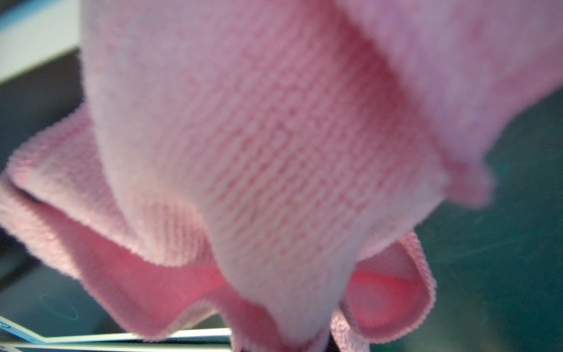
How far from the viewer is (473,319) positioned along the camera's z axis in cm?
12.0

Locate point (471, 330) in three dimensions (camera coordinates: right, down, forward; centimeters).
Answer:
(12.4, 9.5, 12.7)

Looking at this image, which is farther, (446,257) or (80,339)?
(80,339)

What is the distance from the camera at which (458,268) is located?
9.8 cm

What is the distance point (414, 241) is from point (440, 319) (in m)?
0.088

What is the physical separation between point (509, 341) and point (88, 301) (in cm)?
28.4

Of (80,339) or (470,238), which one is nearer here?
(470,238)

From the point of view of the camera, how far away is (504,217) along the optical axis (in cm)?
8.1

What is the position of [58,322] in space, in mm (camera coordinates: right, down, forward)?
(-173, 109, 154)

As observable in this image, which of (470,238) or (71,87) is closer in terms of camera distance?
(71,87)

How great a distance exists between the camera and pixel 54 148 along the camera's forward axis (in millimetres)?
61

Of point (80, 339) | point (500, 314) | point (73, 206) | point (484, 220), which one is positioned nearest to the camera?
point (73, 206)

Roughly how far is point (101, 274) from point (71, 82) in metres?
0.061

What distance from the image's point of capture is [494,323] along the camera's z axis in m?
0.121

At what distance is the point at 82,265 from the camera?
6.8 centimetres

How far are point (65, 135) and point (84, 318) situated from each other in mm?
161

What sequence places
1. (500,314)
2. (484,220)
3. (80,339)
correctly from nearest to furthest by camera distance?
1. (484,220)
2. (500,314)
3. (80,339)

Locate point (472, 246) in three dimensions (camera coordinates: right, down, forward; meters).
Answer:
(0.089, 0.032, 0.090)

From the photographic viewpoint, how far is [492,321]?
12.0 cm

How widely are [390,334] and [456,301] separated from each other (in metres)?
0.063

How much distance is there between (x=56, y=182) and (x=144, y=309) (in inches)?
1.96

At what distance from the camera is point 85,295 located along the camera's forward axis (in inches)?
5.13

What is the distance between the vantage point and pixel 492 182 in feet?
0.236
